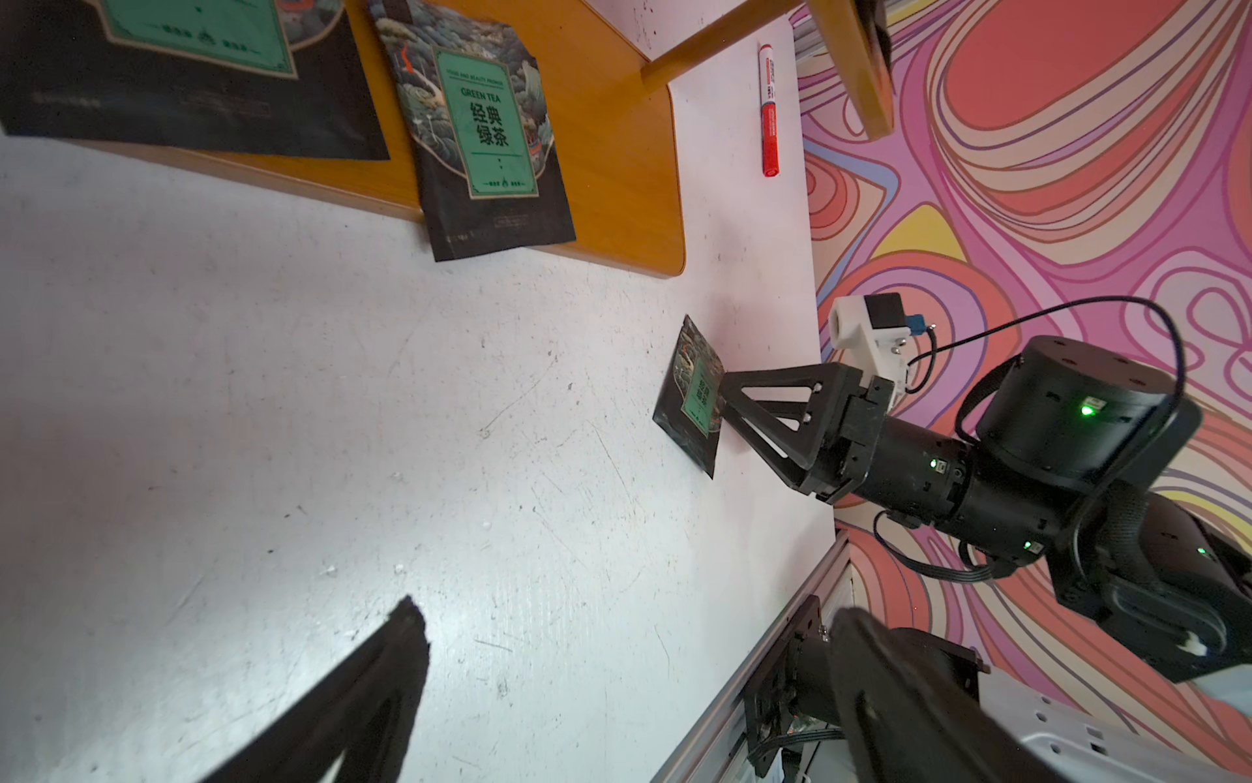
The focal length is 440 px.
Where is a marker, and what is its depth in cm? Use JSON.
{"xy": [767, 50], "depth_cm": 50.8}
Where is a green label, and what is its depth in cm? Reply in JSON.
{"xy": [484, 112], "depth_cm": 17.7}
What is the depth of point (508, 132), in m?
0.186
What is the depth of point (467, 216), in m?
0.170
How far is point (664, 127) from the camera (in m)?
0.303
